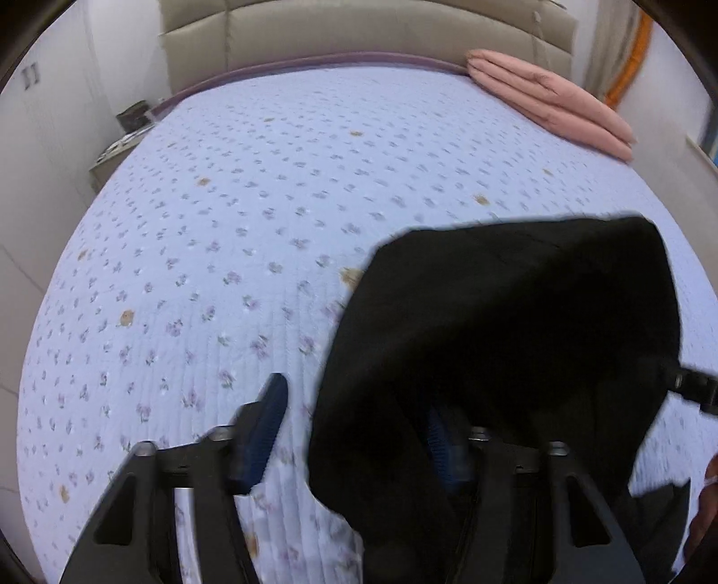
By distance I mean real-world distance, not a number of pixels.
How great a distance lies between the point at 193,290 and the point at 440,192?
0.282m

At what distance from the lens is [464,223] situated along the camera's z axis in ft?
0.871

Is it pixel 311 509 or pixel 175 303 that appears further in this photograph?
pixel 175 303

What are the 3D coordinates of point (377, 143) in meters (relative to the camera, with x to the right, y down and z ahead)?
(0.034, -0.237, 0.354)

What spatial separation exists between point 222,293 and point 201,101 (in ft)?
2.536

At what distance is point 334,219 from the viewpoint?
0.862 feet

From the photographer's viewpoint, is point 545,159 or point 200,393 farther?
point 545,159

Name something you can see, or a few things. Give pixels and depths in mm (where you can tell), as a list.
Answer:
- beige padded headboard [359, 32]
- black garment [507, 341]
- folded pink blanket [552, 101]
- pale lilac floral bedspread [224, 234]: 254 mm

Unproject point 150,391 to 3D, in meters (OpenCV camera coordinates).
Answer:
(-0.162, 0.069, 0.170)

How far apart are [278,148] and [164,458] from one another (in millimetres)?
401

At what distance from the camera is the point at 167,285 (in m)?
0.221

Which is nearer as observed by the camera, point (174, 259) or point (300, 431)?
point (300, 431)

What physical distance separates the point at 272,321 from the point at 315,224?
108 mm

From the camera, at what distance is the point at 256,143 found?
361mm

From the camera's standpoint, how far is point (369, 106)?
447mm

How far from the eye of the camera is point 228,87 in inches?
24.01

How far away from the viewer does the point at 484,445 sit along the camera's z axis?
0.066 m

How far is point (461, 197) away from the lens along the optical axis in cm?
28.9
